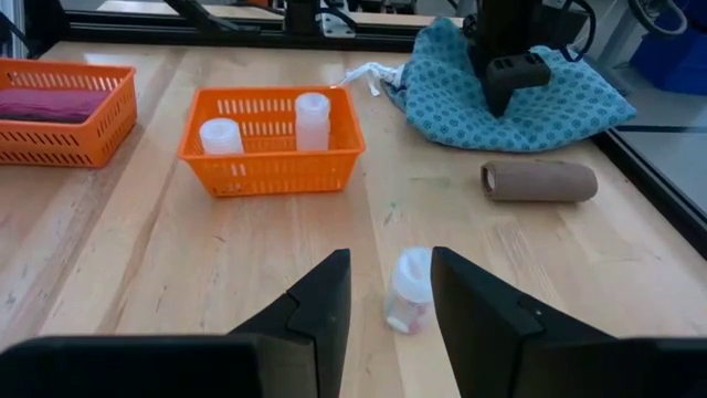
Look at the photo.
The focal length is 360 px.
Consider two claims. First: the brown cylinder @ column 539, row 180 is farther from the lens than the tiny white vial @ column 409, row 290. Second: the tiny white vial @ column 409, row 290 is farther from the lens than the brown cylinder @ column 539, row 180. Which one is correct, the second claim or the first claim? the first claim
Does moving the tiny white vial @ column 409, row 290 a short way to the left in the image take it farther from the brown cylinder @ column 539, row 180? yes
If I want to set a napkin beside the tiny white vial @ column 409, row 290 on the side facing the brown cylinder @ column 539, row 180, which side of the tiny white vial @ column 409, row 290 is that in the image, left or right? right
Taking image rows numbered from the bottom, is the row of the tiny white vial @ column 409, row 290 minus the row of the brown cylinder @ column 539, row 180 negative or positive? negative
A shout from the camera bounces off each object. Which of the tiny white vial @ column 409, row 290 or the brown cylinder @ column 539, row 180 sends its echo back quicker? the tiny white vial
